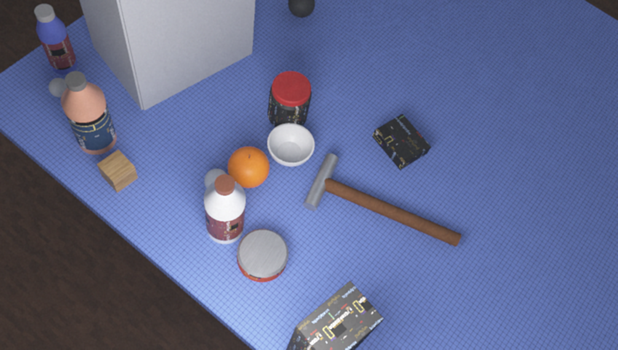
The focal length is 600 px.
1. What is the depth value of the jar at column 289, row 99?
104.8 cm
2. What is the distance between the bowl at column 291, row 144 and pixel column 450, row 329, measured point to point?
43.0 cm
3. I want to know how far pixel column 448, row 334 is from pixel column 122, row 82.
74.1 cm
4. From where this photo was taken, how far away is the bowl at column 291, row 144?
111.4 cm
